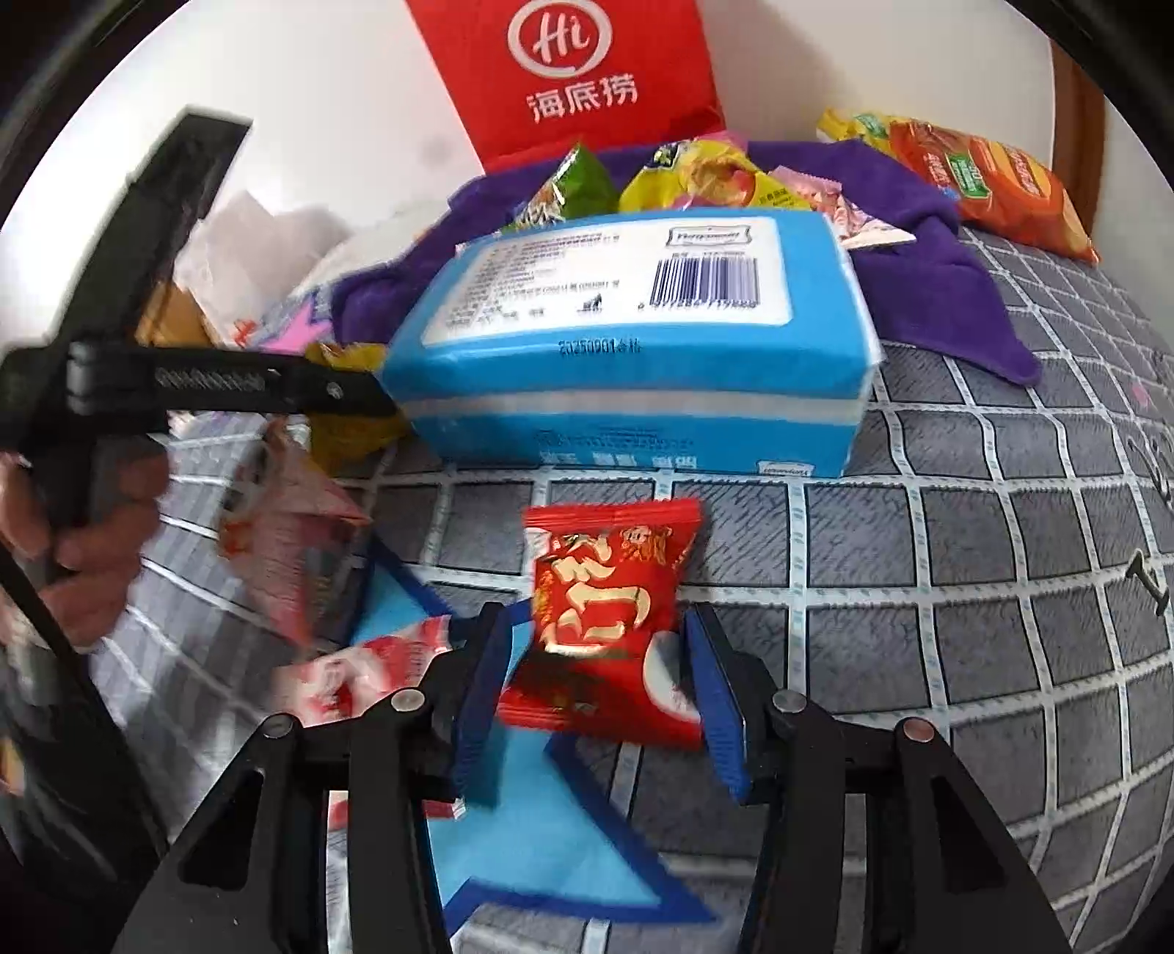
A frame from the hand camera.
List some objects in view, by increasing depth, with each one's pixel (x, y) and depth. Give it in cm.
blue tissue pack: [741, 340], 10.2 cm
red snack packet: [601, 659], 10.6 cm
red white snack wrapper: [344, 684], 11.8 cm
red white snack wrapper: [286, 527], 13.5 cm
purple cloth: [932, 293], 13.7 cm
pink snack packet: [855, 229], 15.6 cm
yellow snack bag: [701, 172], 17.9 cm
green snack bag: [580, 186], 20.8 cm

